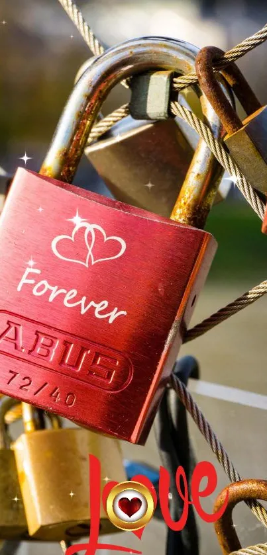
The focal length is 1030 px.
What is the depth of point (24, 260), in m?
0.23
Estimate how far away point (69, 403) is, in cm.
22.5
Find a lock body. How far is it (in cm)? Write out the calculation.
Position in the image: (62, 478)
Edges: (53, 540), (73, 428)
Size in the image = √((73 − 53)² + (540 − 428)²) = 114 px
True size ≈ 3.0 cm
Distance from the camera = focal length × true size ÷ size in the image = 1030 × 3.0 ÷ 114 = 27.1 cm
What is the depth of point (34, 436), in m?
0.27
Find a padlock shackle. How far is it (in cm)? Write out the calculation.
Position in the image: (101, 90)
Edges: (40, 172), (175, 40)
Size in the image = √((175 − 40)² + (172 − 40)²) = 189 px
True size ≈ 4.5 cm
Distance from the camera = focal length × true size ÷ size in the image = 1030 × 4.5 ÷ 189 = 24.5 cm
